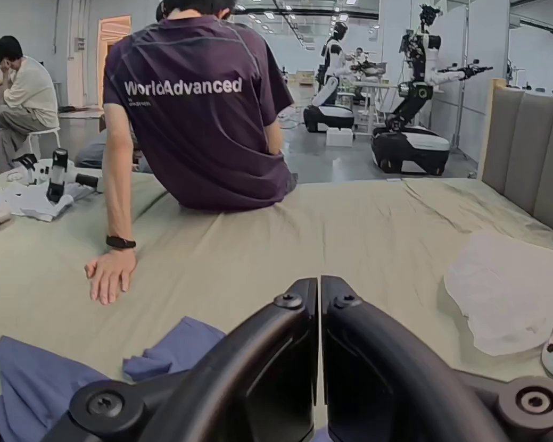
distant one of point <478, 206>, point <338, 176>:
Point <338, 176>.
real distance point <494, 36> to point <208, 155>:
2.74 meters.
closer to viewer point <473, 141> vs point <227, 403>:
Point <227, 403>.
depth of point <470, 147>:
2.65 meters.
